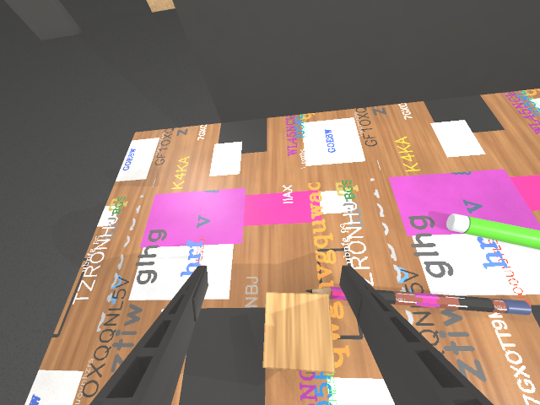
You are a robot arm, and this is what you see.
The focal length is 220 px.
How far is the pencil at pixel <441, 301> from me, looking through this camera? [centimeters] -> It's about 14.0 cm away.
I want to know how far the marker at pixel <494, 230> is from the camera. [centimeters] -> It's 15.2 cm away.
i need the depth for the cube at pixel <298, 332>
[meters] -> Estimated at 0.118 m.
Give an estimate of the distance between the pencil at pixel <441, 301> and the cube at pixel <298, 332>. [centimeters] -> They're about 9.6 cm apart.
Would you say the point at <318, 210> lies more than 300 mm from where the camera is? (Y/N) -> N.
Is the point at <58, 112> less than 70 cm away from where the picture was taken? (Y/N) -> N.
